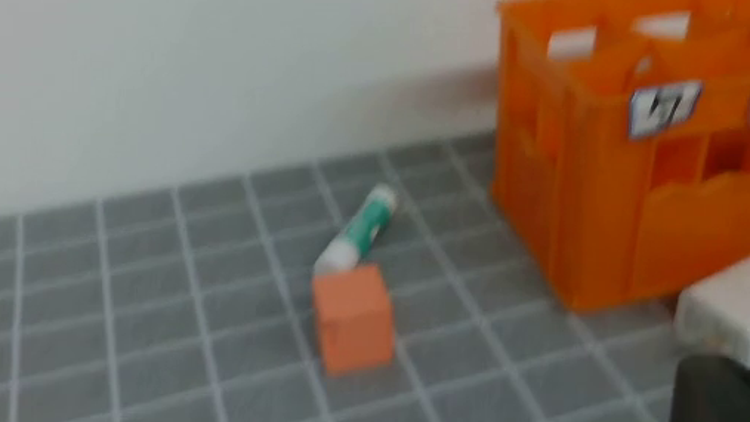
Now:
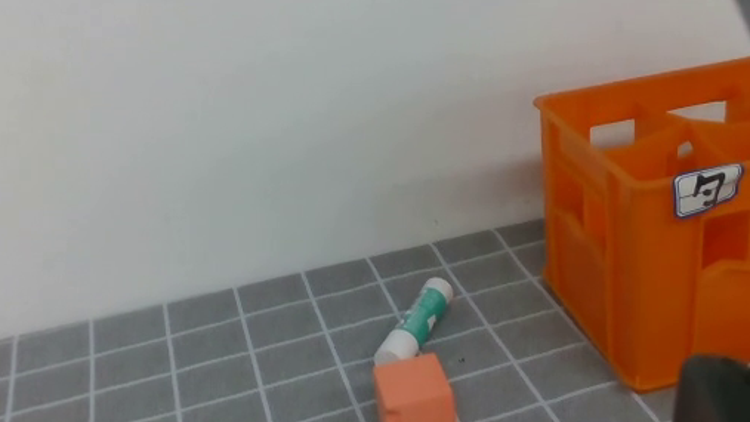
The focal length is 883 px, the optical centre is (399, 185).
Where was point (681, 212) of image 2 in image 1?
[634, 132]
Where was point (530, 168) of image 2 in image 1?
[486, 76]
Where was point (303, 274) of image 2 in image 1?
[247, 176]
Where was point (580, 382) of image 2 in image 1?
[520, 299]
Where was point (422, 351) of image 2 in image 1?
[362, 262]
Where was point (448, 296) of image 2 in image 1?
[393, 207]
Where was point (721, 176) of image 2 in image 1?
[678, 96]
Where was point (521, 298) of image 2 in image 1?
[467, 212]
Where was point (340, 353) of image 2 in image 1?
[280, 260]
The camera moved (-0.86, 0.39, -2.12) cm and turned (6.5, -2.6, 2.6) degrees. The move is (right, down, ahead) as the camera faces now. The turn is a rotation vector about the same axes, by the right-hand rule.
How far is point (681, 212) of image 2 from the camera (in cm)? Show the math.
Same point in image 1: (634, 132)
Lens distortion: small
With the camera's turn undone = (634, 132) rotated by (-6.5, 2.6, -2.6) degrees = (677, 221)
Parallax in y = 221 - 212 = 9 px, too small to triangulate
Depth by eye ~ 44.8 cm
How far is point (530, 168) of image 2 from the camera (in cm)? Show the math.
Same point in image 1: (486, 76)
Lens distortion: small
With the camera's turn undone = (486, 76) rotated by (-6.5, 2.6, -2.6) degrees = (523, 172)
Parallax in x = 523 - 530 = -7 px, too small to triangulate
Depth by eye ~ 68.9 cm
